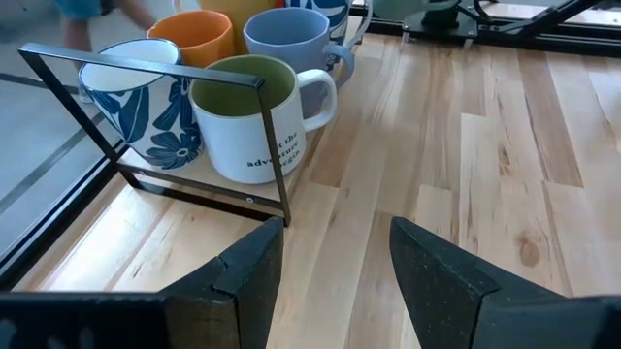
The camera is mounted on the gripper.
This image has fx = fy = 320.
**Question:** Could you tell me how far to the left or right the blue-patterned white mug at [141, 100] is from the fingers, in cm? Just the number. Use signs: + is left.
**Answer:** 14.9

**Question:** For alignment with the blue-grey mug at [285, 32], how should the TCP move sideways and vertically in the tool frame, in cm? Just the number. Use signs: + is left and up.
**Answer:** (4.1, 8.9)

**Question:** What does the arm have to do, in the gripper's frame, to bring its fingertips to the orange mug at [199, 29], in cm? Just the number. Positive means left and up and forward.
**Answer:** (14.0, 9.3, 29.5)

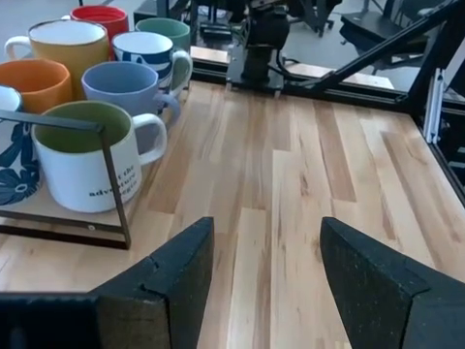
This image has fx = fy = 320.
**Question:** Could you tell me how far to the left or right the blue-grey mug at [119, 82] is from the fingers, in cm? Just the number. Count left as positive.
**Answer:** 17.4

**Question:** For alignment with the orange mug at [38, 77], how should the TCP move sideways and vertically in the tool frame, in cm? Just the number. Use signs: + is left and up.
**Answer:** (26.5, 4.1)

**Question:** What does the arm have to do, in the gripper's frame, to bring its fingertips to the blue-patterned white mug at [145, 47], in cm? Just the number. Count left and up and forward as positive.
**Answer:** (14.5, 7.6, 36.5)

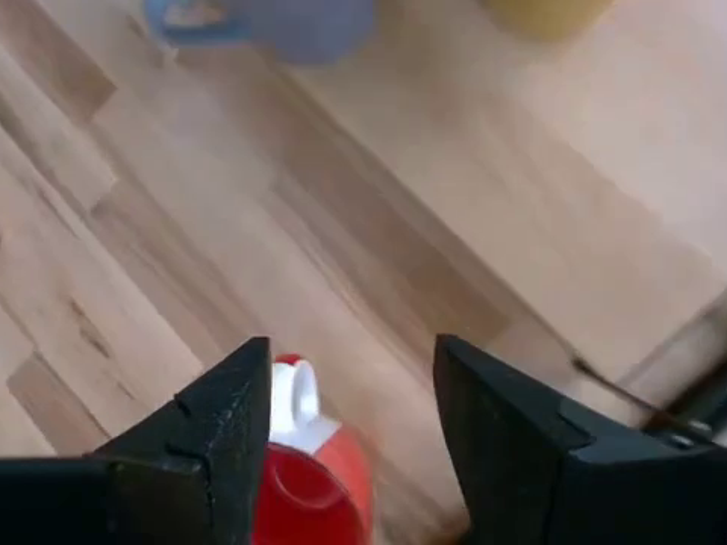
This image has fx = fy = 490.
**Question:** Could you tell me how far to the left or right the red mug at [315, 506] is from the fingers, in cm? Just the number. Positive means left.
**Answer:** 0.6

**Question:** For alignment with the blue-grey mug at [311, 31], how should the TCP move sideways and vertically in the tool frame, in cm? Just the number. Count left and up as positive.
**Answer:** (1.0, 8.2)

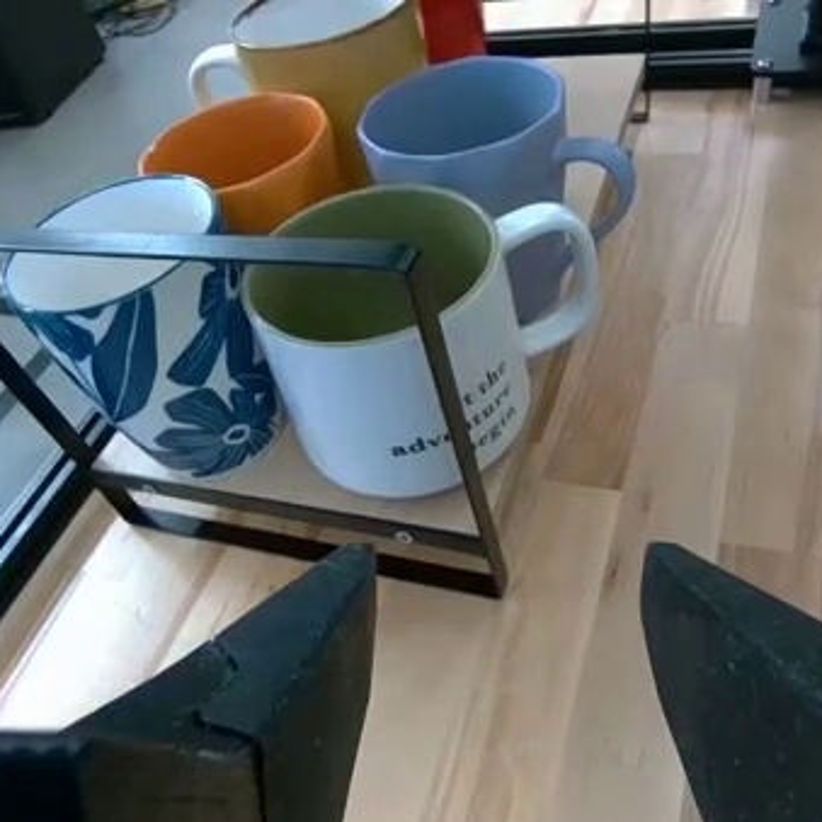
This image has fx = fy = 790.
**Question:** Could you tell me how far to the left or right the blue-patterned white mug at [139, 323] is from the fingers, in cm? Just the number. Count left as positive.
**Answer:** 11.9

**Question:** For alignment with the blue-grey mug at [461, 129], how should the TCP move sideways and vertically in the tool frame, in cm? Just the number. Count left and up as positive.
**Answer:** (0.5, 6.8)

